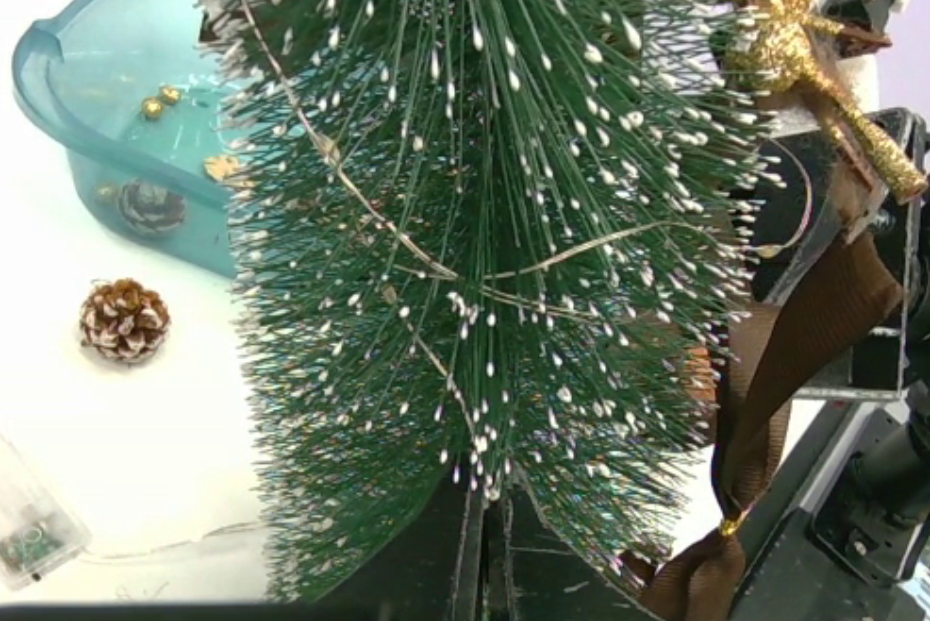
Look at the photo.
Operator: Before I do anything, I need to know how wide the pine cone at (123, 316) is. I need it in cm.
Robot: 4.2 cm
Operator: Tell me how far into the scene the pine cone at (123, 316) sits, measured from the camera. I need it in cm.
Robot: 37.7 cm
